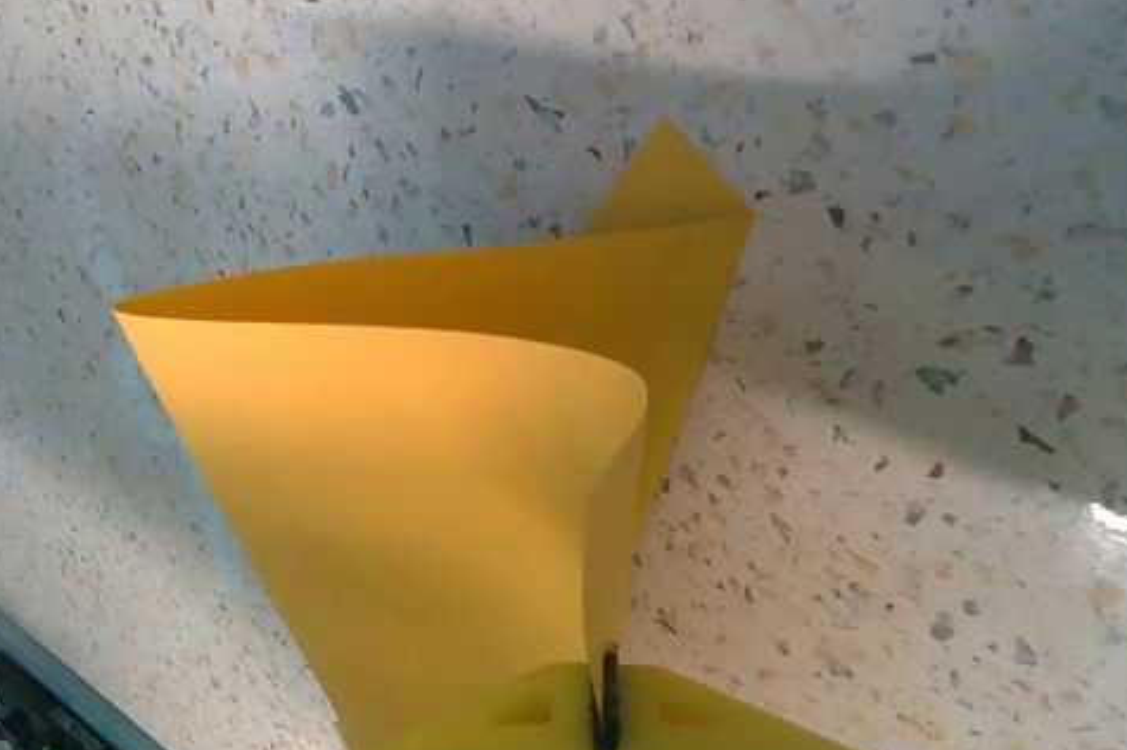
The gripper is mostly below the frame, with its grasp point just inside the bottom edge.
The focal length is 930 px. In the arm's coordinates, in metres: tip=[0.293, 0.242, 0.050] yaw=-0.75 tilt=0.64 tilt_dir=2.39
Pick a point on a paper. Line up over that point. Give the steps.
Paper: at (433, 437)
Going straight down, the gripper lands at: (799, 516)
Offset right in the picture ~ -0.040 m
Offset up in the picture ~ 0.011 m
Picture right, in the arm's axes = (cos(yaw), sin(yaw)) = (cos(-0.75), sin(-0.75)) = (0.732, -0.682)
Picture up, in the arm's axes = (-sin(yaw), cos(yaw)) = (0.682, 0.732)
Move = offset right * picture right + offset up * picture up = -0.040 * (0.732, -0.682) + 0.011 * (0.682, 0.732) = (-0.022, 0.035) m
Goal = tip + move = (0.293, 0.242) + (-0.022, 0.035) = (0.271, 0.277) m
Distance to move = sqrt((-0.022)**2 + 0.035**2) = 0.041 m
Already lined up (within 0.02 m)? 0.041 >= 0.02, so no
